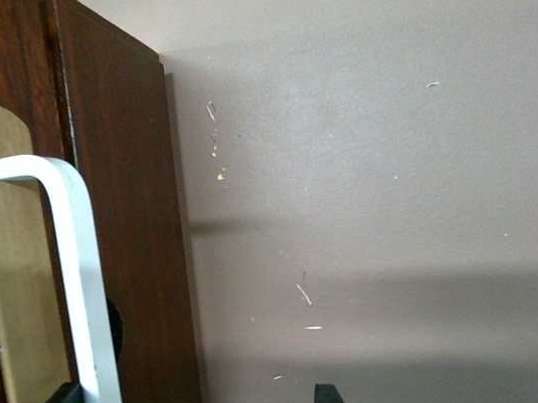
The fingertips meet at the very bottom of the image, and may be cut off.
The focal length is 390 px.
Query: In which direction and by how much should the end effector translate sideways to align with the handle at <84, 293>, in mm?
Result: It comes to 40 millimetres to the left.
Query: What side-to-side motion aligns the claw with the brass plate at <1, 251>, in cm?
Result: About 7 centimetres to the left.
